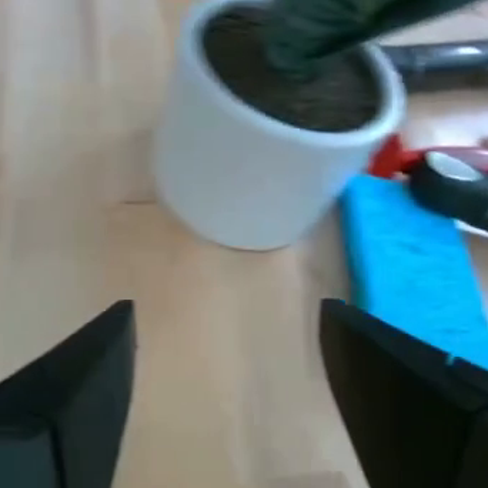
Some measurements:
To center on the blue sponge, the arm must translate right.
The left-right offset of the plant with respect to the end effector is 0.03 m to the right.
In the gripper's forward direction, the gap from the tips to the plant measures 0.07 m.
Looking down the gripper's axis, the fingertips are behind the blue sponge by 0.11 m.
